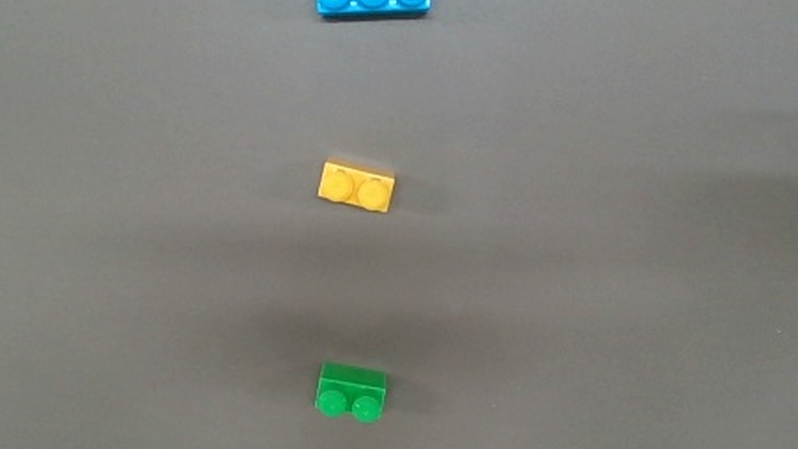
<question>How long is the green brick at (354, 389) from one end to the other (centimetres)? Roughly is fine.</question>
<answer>about 6 centimetres</answer>
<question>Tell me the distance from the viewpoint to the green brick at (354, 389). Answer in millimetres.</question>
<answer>about 633 millimetres</answer>
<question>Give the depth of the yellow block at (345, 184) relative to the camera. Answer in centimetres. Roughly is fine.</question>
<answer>about 60 centimetres</answer>
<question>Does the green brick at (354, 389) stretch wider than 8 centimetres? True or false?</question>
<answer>false</answer>
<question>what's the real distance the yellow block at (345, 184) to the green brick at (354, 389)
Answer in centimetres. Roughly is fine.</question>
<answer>about 19 centimetres</answer>
